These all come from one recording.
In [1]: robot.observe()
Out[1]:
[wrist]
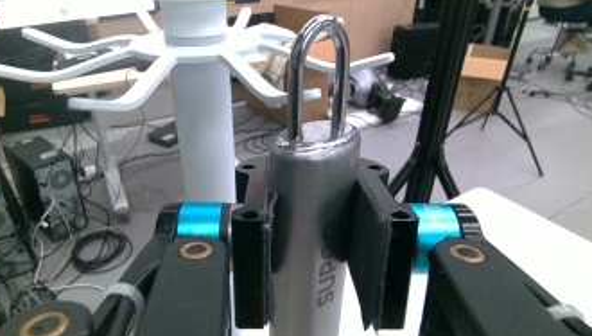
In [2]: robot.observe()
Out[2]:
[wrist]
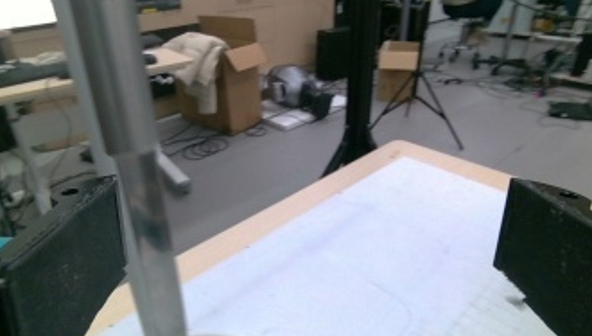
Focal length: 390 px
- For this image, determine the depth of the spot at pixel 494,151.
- 7.4 ft
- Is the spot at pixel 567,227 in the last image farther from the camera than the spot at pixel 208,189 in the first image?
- no
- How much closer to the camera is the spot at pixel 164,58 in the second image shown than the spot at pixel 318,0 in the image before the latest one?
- 4.1 ft
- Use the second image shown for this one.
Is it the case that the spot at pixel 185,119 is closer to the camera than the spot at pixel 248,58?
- no
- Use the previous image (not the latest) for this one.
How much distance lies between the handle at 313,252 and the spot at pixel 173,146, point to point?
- 7.4 ft
